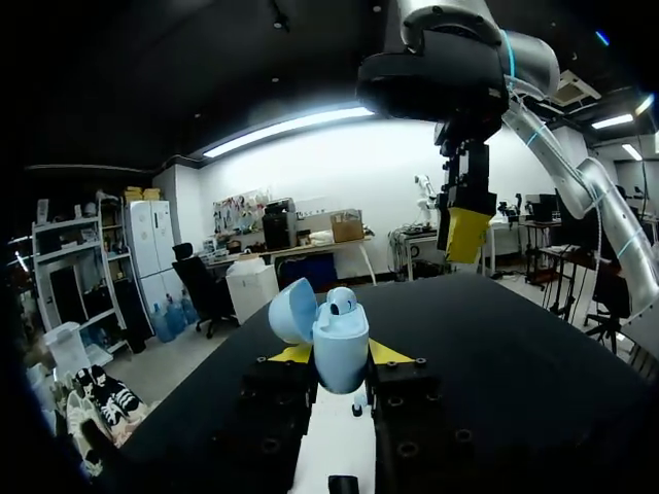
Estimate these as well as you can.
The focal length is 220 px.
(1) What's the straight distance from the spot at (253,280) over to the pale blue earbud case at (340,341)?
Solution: Approximately 220.0 centimeters
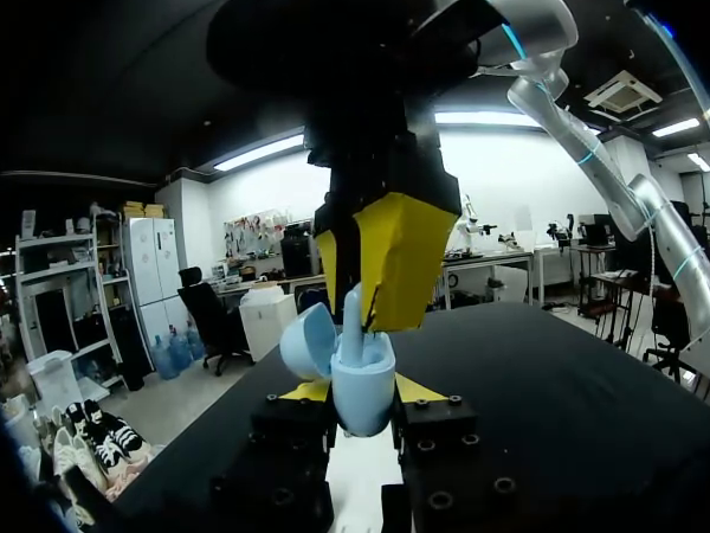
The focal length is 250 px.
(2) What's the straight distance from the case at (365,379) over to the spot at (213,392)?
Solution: Approximately 231.7 centimeters
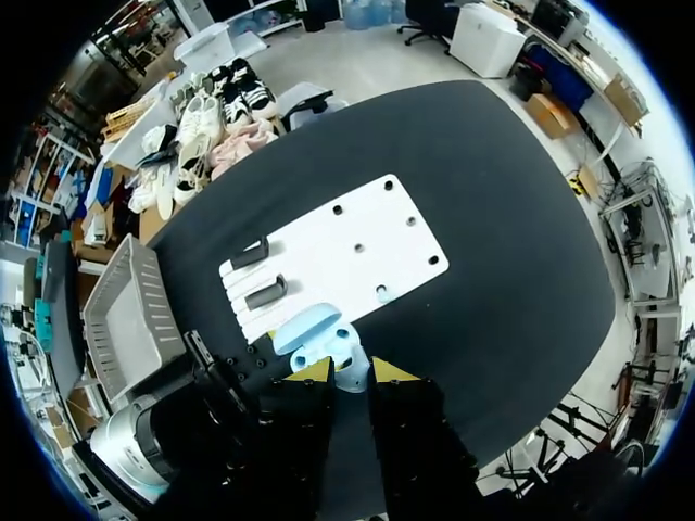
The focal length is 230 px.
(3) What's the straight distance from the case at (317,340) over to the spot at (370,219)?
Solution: Approximately 20.5 centimeters
